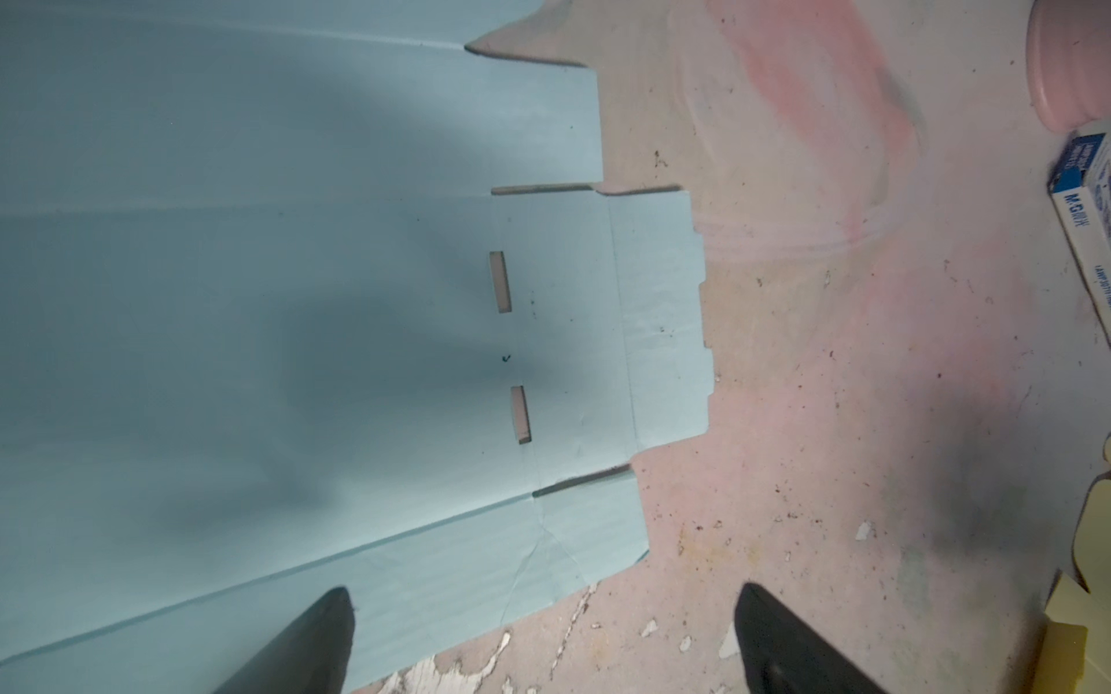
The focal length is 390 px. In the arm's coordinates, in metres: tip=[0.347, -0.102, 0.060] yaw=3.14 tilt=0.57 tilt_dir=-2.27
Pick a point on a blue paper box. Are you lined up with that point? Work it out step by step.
Blue paper box: pixel (301, 301)
Where the gripper would land: (482, 521)
Error right in the image ≈ -0.055 m
Error up in the image ≈ 0.072 m
Image right, in the arm's axes = (cos(yaw), sin(yaw)) = (cos(3.14), sin(3.14)) = (-1.000, 0.002)
Image up, in the arm's axes = (-sin(yaw), cos(yaw)) = (-0.002, -1.000)
Move = error right × image right + error up × image up = -0.055 × (-1.000, 0.002) + 0.072 × (-0.002, -1.000) = (0.055, -0.072) m
Target = tip + move = (0.347, -0.102) + (0.055, -0.072) = (0.402, -0.174) m
Distance to move = √(0.055² + (-0.072)²) = 0.091 m
Lined up (within 0.02 m)? 0.091 ≥ 0.02, so no
